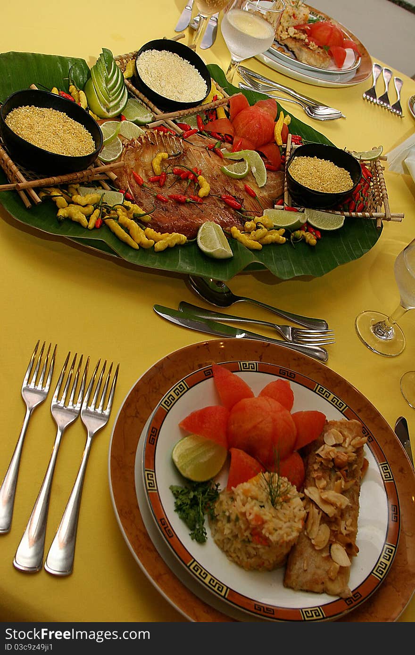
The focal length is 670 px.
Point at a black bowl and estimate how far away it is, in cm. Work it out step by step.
Location: (184, 55)
Opposite edges: (169, 38), (176, 110)
Apparent size = sqrt((176 - 169)**2 + (110 - 38)**2) = 72 px
Real size ~ 11.2 cm
Distance = focal length * real size / apparent size = 670 * 11.2 / 72 = 104.2 cm
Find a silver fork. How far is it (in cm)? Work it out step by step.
Location: (40, 505)
Opposite edges: (25, 570), (76, 356)
Apparent size = sqrt((76 - 25)**2 + (570 - 356)**2) = 220 px
Real size ~ 19.5 cm
Distance = focal length * real size / apparent size = 670 * 19.5 / 220 = 59.4 cm
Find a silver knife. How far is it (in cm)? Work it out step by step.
Location: (233, 332)
Opposite edges: (154, 310), (327, 356)
Apparent size = sqrt((327 - 154)**2 + (356 - 310)**2) = 179 px
Real size ~ 21.0 cm
Distance = focal length * real size / apparent size = 670 * 21.0 / 179 = 78.6 cm
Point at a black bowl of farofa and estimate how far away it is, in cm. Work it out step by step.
Location: (171, 75)
Opposite edges: (139, 50), (203, 100)
Apparent size = sqrt((203 - 139)**2 + (100 - 50)**2) = 81 px
Real size ~ 12.2 cm
Distance = focal length * real size / apparent size = 670 * 12.2 / 81 = 100.9 cm
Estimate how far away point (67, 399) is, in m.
0.674
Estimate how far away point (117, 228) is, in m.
0.791
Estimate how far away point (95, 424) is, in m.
0.667
